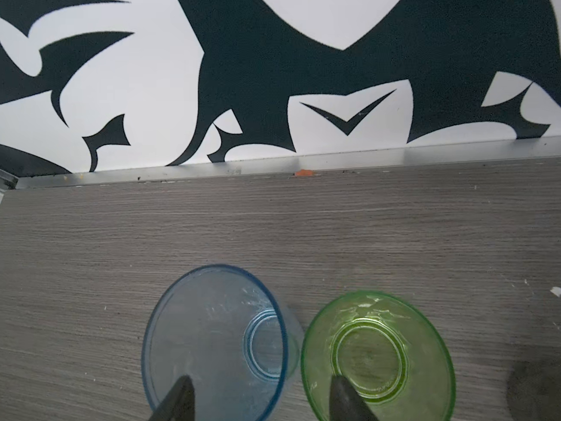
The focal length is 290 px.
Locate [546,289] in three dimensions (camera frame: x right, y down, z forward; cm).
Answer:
(21.1, 6.0, 24.0)

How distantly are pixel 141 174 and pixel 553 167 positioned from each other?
1.553 feet

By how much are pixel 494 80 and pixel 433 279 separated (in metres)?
0.164

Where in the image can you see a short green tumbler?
(381,321)

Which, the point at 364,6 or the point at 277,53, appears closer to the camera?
the point at 364,6

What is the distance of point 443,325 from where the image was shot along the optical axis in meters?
0.247

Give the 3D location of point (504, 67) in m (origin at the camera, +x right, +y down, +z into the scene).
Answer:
(0.176, -0.105, 0.244)

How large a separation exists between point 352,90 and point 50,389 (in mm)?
446

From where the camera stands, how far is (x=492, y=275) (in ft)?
0.829

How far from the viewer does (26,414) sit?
30.5 cm

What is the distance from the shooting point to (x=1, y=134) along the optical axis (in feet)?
1.262

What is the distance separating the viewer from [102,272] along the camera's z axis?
352 millimetres

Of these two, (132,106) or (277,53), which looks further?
(132,106)

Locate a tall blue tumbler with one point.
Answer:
(212,343)

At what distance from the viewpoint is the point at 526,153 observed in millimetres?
301

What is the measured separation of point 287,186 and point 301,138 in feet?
0.179

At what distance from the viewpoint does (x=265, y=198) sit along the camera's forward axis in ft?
1.091

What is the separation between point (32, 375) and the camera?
1.055 feet

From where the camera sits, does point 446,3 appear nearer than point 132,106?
Yes
